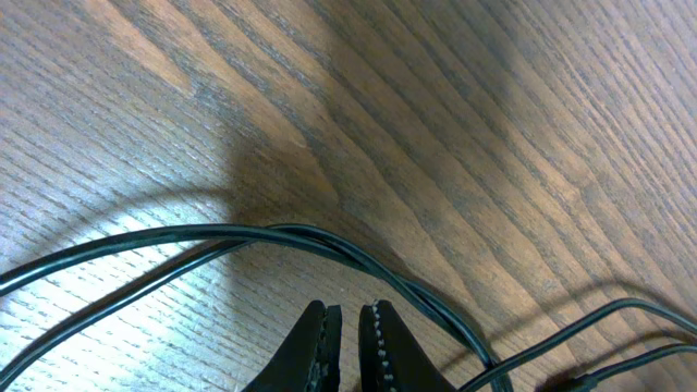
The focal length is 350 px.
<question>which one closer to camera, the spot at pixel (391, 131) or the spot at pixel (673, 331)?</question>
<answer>spot at pixel (391, 131)</answer>
